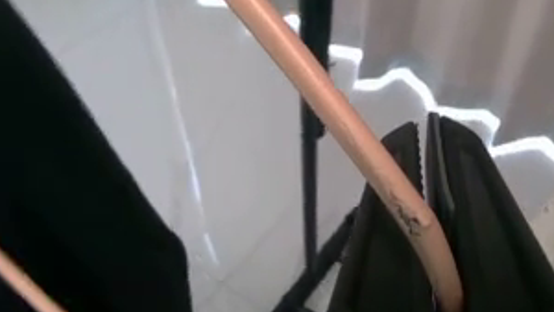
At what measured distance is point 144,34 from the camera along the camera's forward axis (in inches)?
66.43

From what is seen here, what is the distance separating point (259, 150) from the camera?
1.437 meters

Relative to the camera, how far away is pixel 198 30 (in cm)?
168.8

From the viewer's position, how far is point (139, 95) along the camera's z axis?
1.555 m

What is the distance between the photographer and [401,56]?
60.06 inches

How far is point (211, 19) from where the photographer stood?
1718 mm

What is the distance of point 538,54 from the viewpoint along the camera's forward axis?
4.042 feet

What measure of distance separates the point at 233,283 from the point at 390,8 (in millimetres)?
739

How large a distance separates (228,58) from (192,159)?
0.336m

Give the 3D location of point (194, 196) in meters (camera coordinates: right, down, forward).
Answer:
(-0.176, 0.090, 1.370)

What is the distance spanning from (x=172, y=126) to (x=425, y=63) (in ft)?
2.114

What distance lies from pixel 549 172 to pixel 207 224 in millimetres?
816

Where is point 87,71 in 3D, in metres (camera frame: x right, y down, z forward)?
(-0.473, -0.217, 1.612)

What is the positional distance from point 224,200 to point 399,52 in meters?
0.585

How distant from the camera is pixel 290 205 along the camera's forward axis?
1.345m

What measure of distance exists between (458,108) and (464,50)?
18.6 cm

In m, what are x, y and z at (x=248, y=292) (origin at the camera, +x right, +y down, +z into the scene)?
(-0.053, 0.274, 1.224)

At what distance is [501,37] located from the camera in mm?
1280
